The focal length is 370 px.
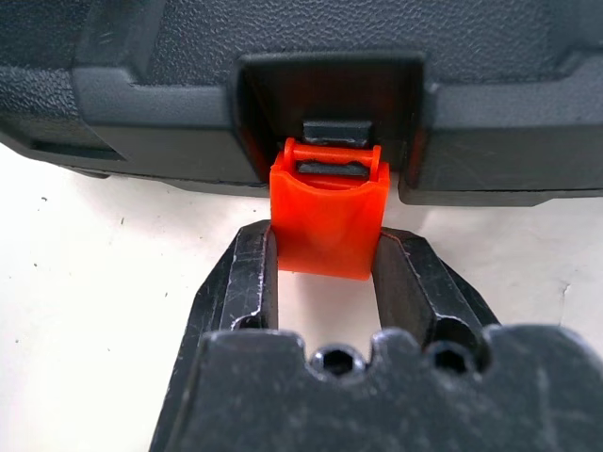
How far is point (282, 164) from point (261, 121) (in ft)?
0.035

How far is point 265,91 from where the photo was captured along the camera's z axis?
78mm

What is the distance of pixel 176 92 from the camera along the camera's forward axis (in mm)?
72

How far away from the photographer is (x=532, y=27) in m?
0.061

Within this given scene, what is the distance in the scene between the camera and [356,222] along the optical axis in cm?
8.9

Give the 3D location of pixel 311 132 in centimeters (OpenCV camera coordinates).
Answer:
(0.3, -2.1, 8.4)

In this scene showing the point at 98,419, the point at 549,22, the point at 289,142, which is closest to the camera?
the point at 549,22

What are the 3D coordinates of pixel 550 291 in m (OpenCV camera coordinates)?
(0.076, 0.020, 0.110)

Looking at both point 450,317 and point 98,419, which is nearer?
point 450,317

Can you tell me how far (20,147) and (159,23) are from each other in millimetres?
60

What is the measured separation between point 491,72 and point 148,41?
64 mm

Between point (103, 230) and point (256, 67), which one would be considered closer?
point (256, 67)

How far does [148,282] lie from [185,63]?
0.080 meters

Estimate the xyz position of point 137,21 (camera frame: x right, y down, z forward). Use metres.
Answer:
(-0.033, -0.041, 0.075)

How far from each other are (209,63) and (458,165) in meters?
0.055

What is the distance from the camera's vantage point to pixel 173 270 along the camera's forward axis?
12.6cm

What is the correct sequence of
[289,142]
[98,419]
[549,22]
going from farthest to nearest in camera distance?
[98,419]
[289,142]
[549,22]

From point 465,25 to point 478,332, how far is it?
52 millimetres

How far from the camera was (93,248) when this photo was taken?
0.134 meters

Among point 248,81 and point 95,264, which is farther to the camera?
point 95,264

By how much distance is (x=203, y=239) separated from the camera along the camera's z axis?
12.8cm

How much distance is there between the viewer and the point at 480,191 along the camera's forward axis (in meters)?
0.092

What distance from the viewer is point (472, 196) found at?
0.320ft
